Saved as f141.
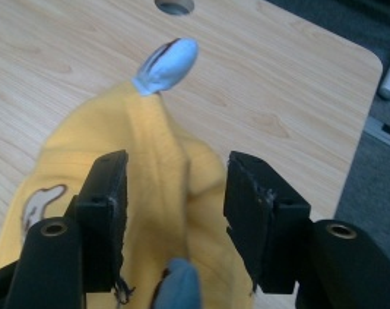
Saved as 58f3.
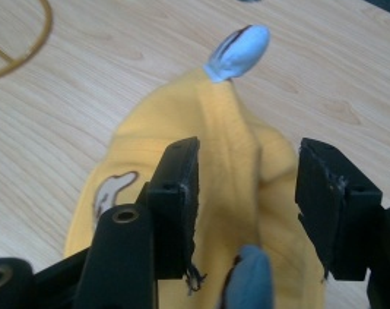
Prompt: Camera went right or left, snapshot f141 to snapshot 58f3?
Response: Left

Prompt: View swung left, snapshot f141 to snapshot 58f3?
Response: Yes

